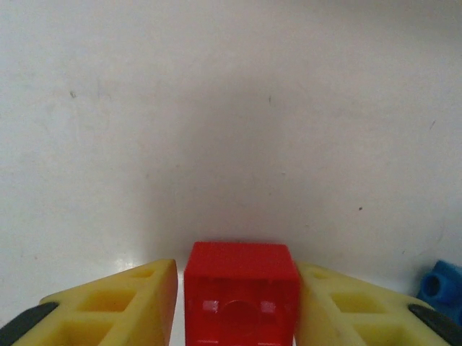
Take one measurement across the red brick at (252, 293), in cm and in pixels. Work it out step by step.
Actual size ~ 3.1 cm
Opposite edges: (185, 293), (299, 293)
Apparent size = 299 - 185 = 114 px
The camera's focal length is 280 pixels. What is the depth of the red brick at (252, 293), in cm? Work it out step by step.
Depth = focal length * actual size / apparent size = 280 * 3.1 / 114 = 7.6 cm
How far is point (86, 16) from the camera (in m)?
0.09
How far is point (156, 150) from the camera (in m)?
0.09
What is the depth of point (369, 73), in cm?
8.7
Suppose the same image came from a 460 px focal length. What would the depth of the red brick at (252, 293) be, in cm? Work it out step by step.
Depth = focal length * actual size / apparent size = 460 * 3.1 / 114 = 12.5 cm
